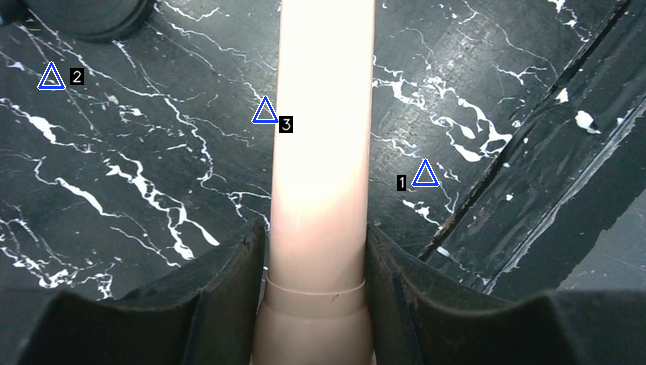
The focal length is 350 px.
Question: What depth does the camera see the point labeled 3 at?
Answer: 0.302 metres.

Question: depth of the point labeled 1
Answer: 0.314 metres.

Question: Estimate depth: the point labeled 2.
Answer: 0.294 metres.

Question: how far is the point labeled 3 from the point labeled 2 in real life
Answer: 0.185 metres.

